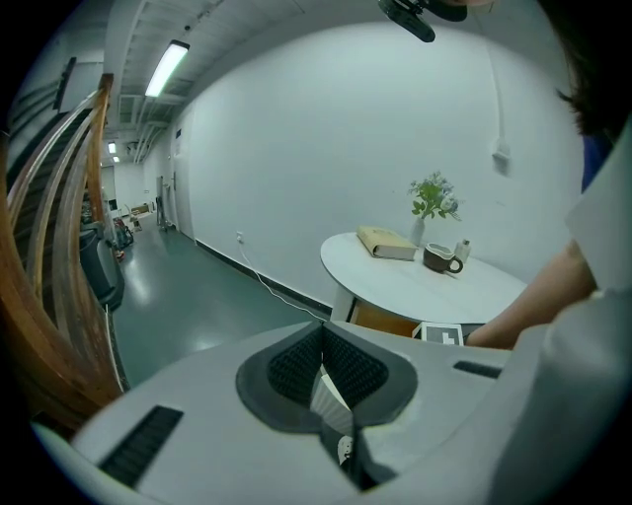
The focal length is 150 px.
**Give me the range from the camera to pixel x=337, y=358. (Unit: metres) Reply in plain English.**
Measured from the camera, pixel x=337, y=358 is 0.083 metres away.

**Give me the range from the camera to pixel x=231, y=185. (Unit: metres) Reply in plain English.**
Measured from the camera, pixel x=231, y=185 is 1.206 metres away.

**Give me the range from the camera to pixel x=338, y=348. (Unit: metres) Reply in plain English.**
Measured from the camera, pixel x=338, y=348 is 0.083 metres away.

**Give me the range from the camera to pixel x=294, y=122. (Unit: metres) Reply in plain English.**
Measured from the camera, pixel x=294, y=122 is 0.780 metres away.

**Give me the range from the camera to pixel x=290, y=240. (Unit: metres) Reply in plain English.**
Measured from the camera, pixel x=290, y=240 is 1.092 metres away.

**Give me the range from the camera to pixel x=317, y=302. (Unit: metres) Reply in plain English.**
Measured from the camera, pixel x=317, y=302 is 1.176 metres away.

